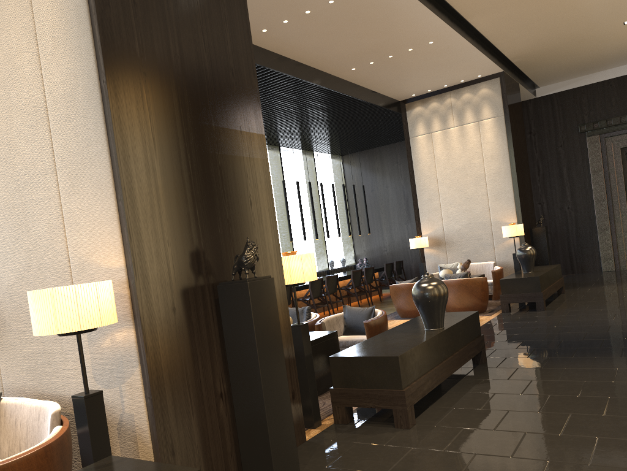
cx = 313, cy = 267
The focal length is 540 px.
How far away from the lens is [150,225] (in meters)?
2.86

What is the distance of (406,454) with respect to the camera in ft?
11.0

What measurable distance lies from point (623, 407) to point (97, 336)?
340 centimetres

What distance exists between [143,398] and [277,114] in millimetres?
8109

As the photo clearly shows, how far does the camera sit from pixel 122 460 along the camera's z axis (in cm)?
240

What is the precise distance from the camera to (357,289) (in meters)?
11.9

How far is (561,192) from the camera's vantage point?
41.1 ft

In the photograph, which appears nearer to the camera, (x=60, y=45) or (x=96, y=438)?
(x=96, y=438)

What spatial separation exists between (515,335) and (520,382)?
6.86 ft

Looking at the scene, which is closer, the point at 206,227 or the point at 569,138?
the point at 206,227

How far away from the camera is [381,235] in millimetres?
15128

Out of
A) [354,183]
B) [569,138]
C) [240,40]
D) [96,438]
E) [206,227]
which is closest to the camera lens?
[96,438]

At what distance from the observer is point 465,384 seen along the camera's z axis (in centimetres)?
470

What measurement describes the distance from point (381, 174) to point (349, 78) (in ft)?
19.2

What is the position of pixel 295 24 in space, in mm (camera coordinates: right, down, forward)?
(-228, -3057, 6836)

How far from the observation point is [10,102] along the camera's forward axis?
325cm

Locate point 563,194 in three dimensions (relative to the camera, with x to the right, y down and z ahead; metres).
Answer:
(5.78, -1.68, 12.52)

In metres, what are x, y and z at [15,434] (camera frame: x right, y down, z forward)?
(-1.74, 0.97, 3.17)

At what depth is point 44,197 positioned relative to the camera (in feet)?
10.3

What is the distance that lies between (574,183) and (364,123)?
504cm

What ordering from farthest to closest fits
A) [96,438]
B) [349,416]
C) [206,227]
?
1. [349,416]
2. [206,227]
3. [96,438]

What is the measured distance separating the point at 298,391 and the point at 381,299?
905 centimetres

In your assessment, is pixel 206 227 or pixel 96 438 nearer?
pixel 96 438
